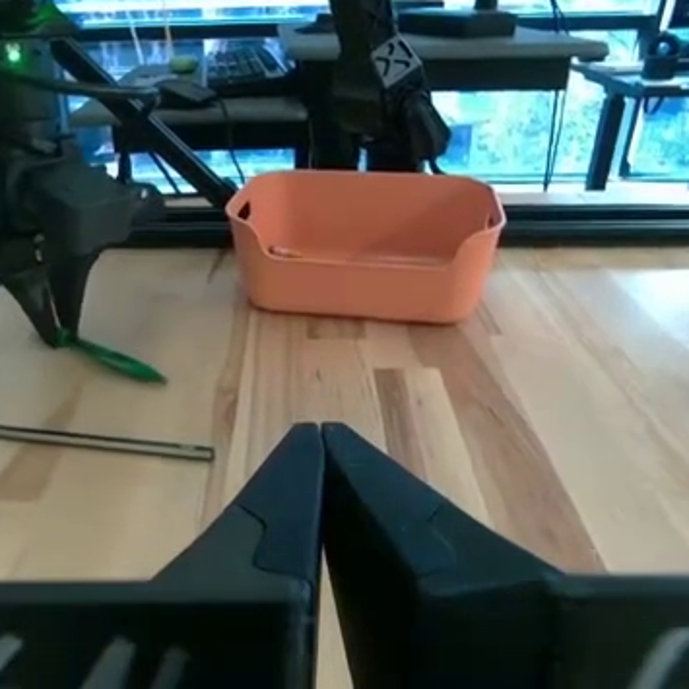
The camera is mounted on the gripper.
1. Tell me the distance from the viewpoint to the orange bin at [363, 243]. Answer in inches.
22.9 in from the camera.
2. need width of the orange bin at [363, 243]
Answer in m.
Close to 0.184 m.
